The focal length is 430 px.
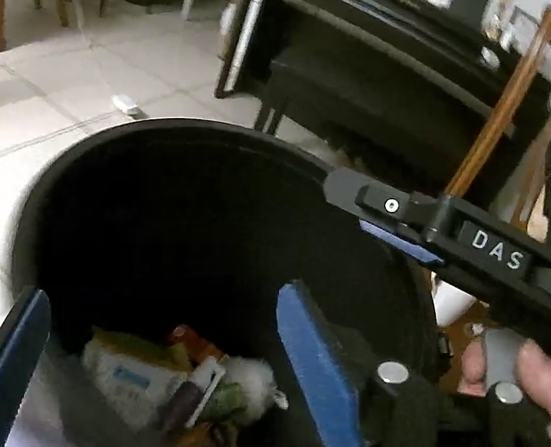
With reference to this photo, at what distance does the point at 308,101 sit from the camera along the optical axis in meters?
1.374

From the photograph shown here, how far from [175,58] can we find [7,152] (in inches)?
50.33

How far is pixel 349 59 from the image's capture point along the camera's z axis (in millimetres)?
1704

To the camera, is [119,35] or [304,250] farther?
[119,35]

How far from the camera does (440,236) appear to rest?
171 mm

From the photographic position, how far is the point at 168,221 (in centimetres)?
35.6

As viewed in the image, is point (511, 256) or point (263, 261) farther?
point (263, 261)

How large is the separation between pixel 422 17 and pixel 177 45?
1.541m

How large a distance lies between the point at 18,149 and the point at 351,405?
1.479 meters

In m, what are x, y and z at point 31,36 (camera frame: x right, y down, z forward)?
(-1.282, -1.024, 1.867)

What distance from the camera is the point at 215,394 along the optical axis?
15.83 inches

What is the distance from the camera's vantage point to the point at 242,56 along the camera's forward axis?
1.984 meters

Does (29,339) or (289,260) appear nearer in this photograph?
(29,339)

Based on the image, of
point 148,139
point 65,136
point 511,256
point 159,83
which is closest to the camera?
point 511,256

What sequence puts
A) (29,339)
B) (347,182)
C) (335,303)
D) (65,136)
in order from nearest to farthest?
1. (29,339)
2. (347,182)
3. (335,303)
4. (65,136)

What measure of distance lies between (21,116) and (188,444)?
4.855 ft

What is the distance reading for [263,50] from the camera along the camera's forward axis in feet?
6.614

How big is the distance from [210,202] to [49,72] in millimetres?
1747

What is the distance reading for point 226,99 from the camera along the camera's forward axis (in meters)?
2.059

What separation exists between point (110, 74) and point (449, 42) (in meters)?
1.525

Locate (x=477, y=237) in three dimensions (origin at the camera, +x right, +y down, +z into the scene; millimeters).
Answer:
(83, 7, 160)

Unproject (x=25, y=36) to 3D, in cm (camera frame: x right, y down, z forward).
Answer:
(-130.5, -101.6, 184.7)

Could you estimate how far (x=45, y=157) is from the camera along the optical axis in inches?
49.75
